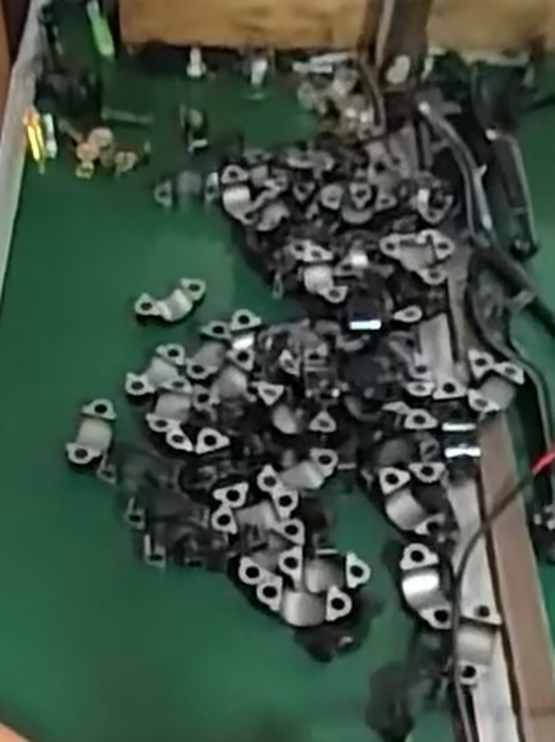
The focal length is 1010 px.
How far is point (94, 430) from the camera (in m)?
0.536
